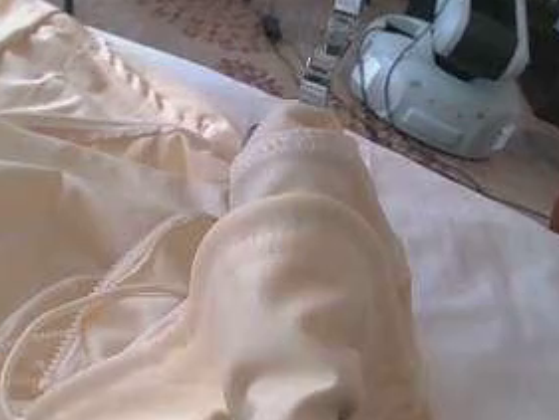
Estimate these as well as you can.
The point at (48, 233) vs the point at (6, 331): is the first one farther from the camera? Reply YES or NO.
YES
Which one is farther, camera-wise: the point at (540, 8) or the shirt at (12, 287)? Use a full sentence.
Between the point at (540, 8) and the shirt at (12, 287), the object deeper in the scene is the point at (540, 8).
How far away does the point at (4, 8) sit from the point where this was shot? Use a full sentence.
In camera coordinates, the point at (4, 8) has a depth of 64.0cm.
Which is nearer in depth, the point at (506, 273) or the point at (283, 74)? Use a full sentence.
Between the point at (506, 273) and the point at (283, 74), the lens is nearest to the point at (506, 273).
